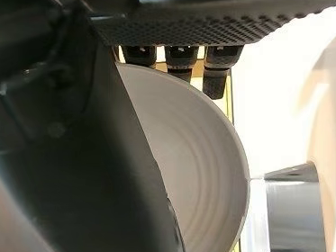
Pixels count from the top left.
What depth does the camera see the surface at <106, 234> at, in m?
It's 0.06 metres away.
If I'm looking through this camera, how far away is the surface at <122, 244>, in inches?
It's roughly 3 inches from the lens.
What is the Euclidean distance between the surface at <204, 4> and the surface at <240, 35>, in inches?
Looks like 1 inch.
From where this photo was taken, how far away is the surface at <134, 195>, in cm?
6 centimetres, roughly.
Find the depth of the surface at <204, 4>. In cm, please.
Looks like 5 centimetres.
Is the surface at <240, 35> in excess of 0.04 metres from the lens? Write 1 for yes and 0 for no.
1
